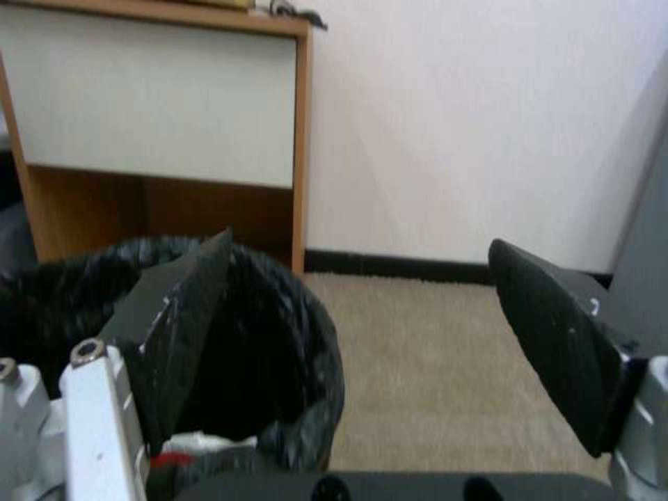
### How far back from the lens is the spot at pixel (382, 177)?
Estimated at 32.4 in.

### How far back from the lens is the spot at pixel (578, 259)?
Estimated at 36.0 in.

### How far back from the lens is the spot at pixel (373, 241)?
Estimated at 34.5 in.

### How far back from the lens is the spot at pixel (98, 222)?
Estimated at 24.1 in.

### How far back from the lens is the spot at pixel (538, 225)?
Estimated at 34.5 in.

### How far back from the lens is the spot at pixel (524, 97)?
Estimated at 30.5 in.

